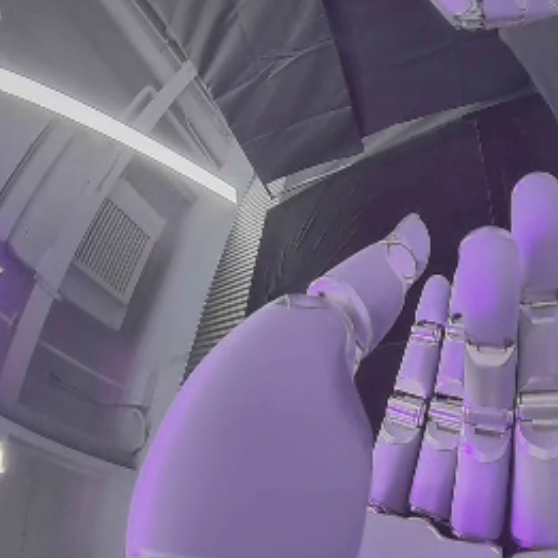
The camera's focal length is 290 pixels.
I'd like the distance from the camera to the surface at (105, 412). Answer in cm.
155.9cm.

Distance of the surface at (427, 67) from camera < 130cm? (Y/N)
Y.

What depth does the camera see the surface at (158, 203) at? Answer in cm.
218.6cm.

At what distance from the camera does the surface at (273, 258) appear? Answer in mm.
1350mm.

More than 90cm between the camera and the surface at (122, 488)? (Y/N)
Y.

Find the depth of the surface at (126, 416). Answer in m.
1.584m.

